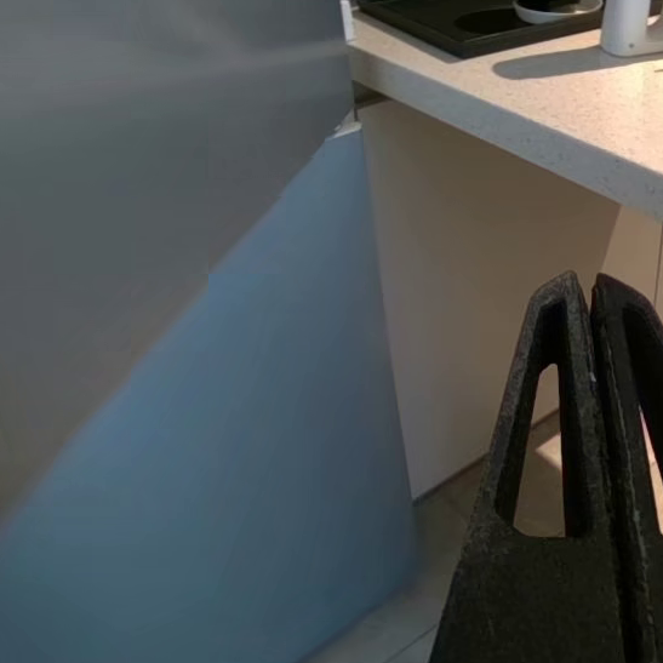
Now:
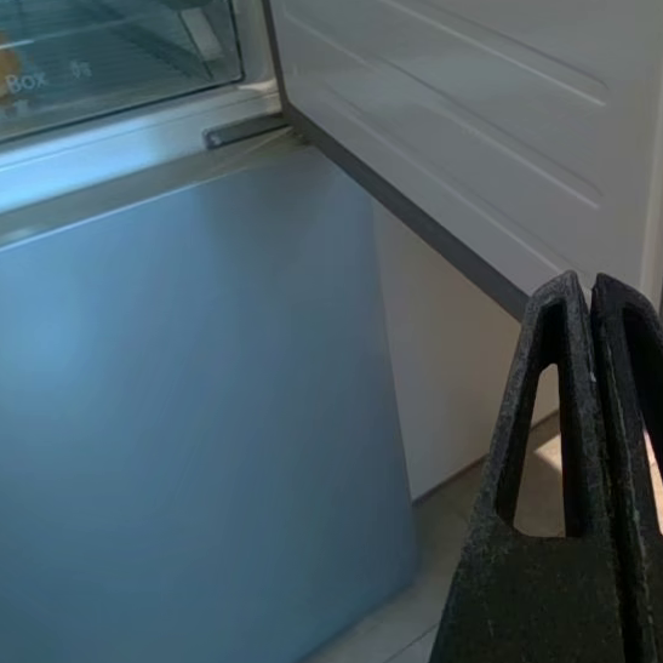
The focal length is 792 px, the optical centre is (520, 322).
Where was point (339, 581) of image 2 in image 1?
[340, 580]
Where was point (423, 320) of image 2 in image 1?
[423, 319]
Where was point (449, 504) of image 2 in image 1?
[449, 503]
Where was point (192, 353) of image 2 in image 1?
[191, 353]
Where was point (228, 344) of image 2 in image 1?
[228, 344]
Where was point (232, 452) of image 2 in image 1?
[232, 452]
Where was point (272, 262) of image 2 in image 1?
[271, 261]
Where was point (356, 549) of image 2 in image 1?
[357, 549]
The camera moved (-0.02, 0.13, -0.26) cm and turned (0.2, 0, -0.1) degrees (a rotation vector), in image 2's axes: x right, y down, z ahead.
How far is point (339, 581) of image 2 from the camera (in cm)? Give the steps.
Same point in image 1: (340, 580)
Lens distortion: small
With the camera's turn undone = (340, 580) rotated by (-0.2, 0, 0.1) degrees = (339, 583)
Disparity in y = 583 - 581 = 2 px, too small to triangulate
Depth by eye ≈ 114.3 cm
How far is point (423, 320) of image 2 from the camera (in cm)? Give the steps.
Same point in image 1: (423, 319)
Lens distortion: small
With the camera's turn undone = (423, 319) rotated by (-0.2, 0, 0.1) degrees = (423, 322)
Disparity in y = 322 - 320 = 2 px, too small to triangulate
Depth by eye ≈ 115.8 cm
